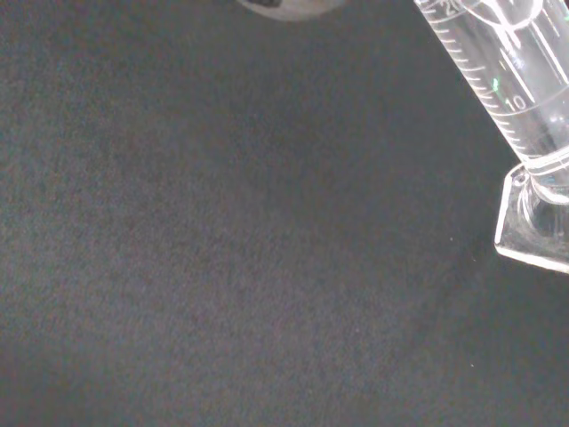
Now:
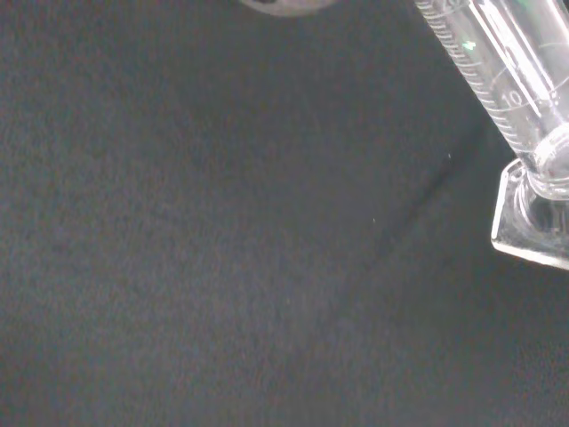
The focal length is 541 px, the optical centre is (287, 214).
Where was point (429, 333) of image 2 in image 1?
[520, 367]
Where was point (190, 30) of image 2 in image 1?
[243, 44]
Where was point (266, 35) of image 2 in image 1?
[322, 44]
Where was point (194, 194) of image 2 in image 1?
[251, 216]
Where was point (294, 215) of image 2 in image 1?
[360, 236]
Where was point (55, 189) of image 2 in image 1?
[111, 216]
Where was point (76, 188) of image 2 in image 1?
[132, 213]
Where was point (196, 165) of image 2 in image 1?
[253, 185]
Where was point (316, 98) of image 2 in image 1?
[379, 108]
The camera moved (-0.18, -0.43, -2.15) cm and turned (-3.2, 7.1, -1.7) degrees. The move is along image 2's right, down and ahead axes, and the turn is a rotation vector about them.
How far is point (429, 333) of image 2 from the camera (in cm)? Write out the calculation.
Match in image 1: (520, 367)
Lens distortion: small
With the camera's turn undone = (520, 367) rotated by (3.2, -7.1, 1.7) degrees = (438, 334)
Disparity in x = 438 - 429 = 9 px, too small to triangulate
Depth ≈ 35.6 cm
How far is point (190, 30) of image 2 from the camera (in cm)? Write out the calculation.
Match in image 1: (243, 44)
Lens distortion: small
With the camera's turn undone = (243, 44) rotated by (3.2, -7.1, 1.7) degrees = (179, 4)
Disparity in y = 4 - 30 = -26 px
Pixels from centre = 4 - 214 = -210 px
Depth = (focal length * move down - pixels from centre * move ahead) / disparity = (541 * (-0.43) - (-210) * (-2.15)) / (-26) = (-232.63 - 451.5) / (-26) = -684.13 / (-26) = 26.3 cm
